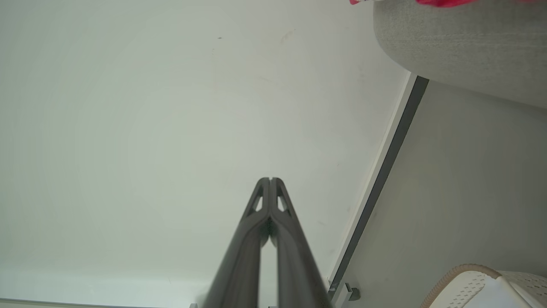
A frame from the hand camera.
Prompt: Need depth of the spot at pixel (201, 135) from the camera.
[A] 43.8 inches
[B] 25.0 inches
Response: B

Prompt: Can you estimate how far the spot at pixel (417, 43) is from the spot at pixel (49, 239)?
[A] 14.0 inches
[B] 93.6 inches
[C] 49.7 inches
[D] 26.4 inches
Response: C

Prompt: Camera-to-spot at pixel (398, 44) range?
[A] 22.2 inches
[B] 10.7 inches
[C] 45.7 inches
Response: B

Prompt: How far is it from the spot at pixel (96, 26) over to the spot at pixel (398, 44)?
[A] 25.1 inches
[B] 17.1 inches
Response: A

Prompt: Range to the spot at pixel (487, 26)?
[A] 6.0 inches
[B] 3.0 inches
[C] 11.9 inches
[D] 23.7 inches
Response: A

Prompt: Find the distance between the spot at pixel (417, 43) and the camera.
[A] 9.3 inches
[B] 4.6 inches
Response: A

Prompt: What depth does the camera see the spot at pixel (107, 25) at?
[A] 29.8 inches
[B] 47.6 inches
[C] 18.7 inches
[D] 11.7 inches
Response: C

